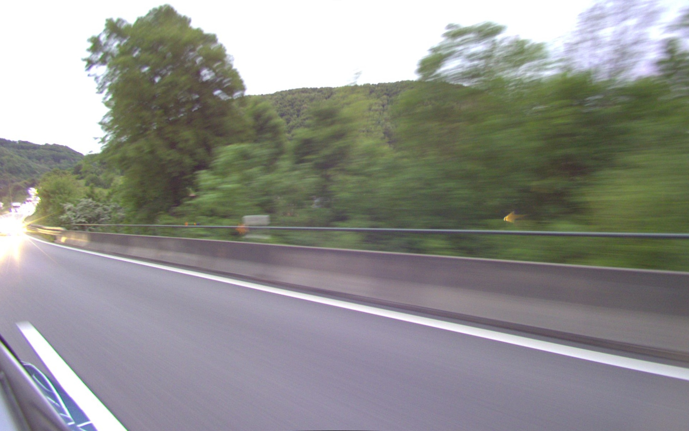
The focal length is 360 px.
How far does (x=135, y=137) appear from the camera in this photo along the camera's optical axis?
25.8 meters

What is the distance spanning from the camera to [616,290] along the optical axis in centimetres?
401

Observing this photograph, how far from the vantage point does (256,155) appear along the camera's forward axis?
15909 millimetres

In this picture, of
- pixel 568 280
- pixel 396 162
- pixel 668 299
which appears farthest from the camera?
pixel 396 162

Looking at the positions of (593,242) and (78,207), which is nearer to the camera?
(593,242)

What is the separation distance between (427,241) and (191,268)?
10.4 meters

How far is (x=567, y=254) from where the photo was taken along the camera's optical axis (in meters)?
14.0

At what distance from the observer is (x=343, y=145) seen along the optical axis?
816 inches

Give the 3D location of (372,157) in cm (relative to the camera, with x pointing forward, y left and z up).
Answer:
(2040, -190, 313)

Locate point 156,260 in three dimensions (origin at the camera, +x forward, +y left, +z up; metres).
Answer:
(12.04, 6.13, -1.51)

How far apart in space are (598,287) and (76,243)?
24.2 meters

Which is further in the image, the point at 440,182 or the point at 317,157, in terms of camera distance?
the point at 317,157

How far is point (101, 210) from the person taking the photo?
136 feet

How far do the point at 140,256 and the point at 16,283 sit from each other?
15.1ft

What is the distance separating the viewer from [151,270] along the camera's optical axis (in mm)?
10445

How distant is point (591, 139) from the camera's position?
25.8m

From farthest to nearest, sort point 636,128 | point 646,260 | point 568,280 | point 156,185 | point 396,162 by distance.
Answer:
point 156,185, point 636,128, point 396,162, point 646,260, point 568,280

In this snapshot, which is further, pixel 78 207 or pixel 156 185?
pixel 78 207

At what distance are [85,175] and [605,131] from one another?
124 ft

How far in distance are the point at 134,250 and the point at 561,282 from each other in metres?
14.3

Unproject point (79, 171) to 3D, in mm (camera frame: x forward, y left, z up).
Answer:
(28819, 20880, 3322)

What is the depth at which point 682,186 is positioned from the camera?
10946 millimetres

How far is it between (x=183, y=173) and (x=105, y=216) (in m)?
19.5
